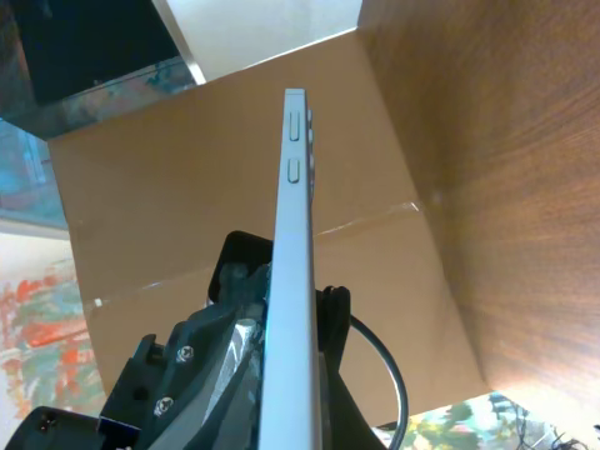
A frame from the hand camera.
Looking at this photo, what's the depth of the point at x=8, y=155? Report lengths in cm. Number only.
167.0
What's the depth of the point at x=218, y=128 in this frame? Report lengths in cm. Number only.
89.3
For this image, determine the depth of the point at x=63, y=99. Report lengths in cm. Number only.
112.3
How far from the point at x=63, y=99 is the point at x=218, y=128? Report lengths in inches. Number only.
22.4
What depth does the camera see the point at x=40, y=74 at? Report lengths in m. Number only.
1.116
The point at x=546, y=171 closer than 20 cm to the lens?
no
